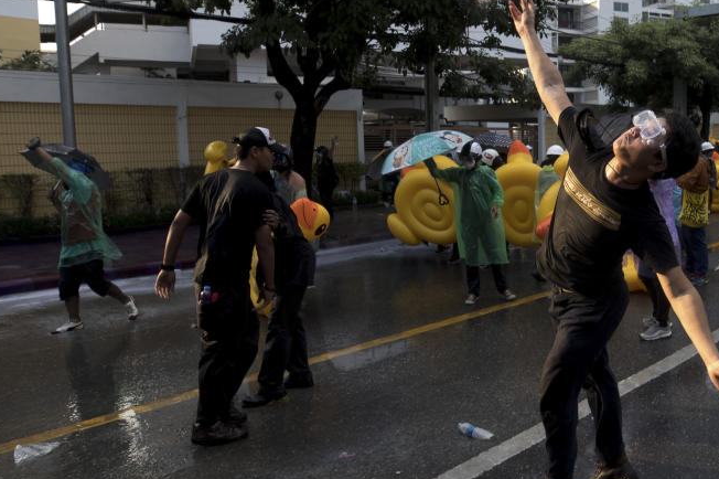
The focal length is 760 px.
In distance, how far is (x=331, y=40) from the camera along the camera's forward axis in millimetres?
12589

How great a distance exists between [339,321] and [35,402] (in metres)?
2.94

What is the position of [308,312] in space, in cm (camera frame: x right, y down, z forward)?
(-53, 77, 808)

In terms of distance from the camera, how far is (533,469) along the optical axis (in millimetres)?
3796

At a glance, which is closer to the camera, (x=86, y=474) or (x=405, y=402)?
(x=86, y=474)

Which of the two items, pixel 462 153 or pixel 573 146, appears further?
pixel 462 153

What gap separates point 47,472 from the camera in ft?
13.8

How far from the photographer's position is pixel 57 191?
7536 millimetres

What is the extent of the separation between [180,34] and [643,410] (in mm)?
24826

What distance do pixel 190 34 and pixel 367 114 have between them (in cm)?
697

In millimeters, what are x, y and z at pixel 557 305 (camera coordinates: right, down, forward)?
(852, 282, 3212)

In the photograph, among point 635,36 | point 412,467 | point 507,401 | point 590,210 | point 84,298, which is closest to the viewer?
point 590,210

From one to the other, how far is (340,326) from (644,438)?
12.1ft

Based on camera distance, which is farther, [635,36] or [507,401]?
[635,36]

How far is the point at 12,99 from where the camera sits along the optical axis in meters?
15.5

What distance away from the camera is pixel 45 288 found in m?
10.6

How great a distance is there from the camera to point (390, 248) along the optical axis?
43.2 feet

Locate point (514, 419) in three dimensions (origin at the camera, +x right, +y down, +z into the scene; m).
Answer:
(0.94, 1.09, 4.52)

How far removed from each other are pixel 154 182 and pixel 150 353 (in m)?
10.7

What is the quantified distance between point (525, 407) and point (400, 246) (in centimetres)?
871

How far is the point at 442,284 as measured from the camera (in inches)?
370

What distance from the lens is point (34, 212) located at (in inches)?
610

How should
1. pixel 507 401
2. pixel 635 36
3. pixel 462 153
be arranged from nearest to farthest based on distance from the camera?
pixel 507 401
pixel 462 153
pixel 635 36
